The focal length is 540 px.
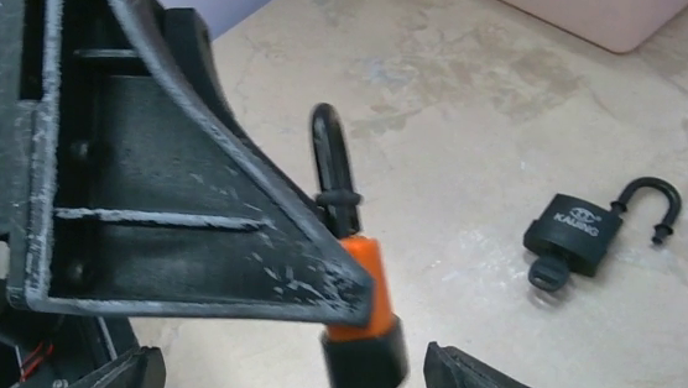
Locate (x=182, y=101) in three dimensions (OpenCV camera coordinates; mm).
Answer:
(-39, -22, 129)

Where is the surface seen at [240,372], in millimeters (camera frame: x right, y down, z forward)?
(-89, 153, 443)

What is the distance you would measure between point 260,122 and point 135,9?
483mm

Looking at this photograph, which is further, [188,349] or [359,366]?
[188,349]

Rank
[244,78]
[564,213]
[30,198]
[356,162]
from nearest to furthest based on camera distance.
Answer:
[30,198] → [564,213] → [356,162] → [244,78]

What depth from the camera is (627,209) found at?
440 millimetres

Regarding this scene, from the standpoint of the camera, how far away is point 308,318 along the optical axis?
5.20 inches

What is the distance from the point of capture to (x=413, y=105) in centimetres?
56.1

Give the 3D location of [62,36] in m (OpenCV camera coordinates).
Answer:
(-0.066, -0.037, 0.123)

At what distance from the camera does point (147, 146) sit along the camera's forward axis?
5.33 inches

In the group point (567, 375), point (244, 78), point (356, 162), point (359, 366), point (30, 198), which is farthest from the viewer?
point (244, 78)

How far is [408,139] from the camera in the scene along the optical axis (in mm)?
538

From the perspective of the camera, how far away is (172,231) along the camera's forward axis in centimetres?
13.4

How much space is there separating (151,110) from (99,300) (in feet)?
0.162

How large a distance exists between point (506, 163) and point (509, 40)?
0.156m

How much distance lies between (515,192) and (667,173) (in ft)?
0.377

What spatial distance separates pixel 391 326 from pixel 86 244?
8.3 cm

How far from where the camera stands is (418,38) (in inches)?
24.20

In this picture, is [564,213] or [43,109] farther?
[564,213]

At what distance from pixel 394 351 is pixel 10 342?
482 mm

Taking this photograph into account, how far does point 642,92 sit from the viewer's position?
499 millimetres

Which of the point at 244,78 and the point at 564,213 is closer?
the point at 564,213

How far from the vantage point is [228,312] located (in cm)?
13.0
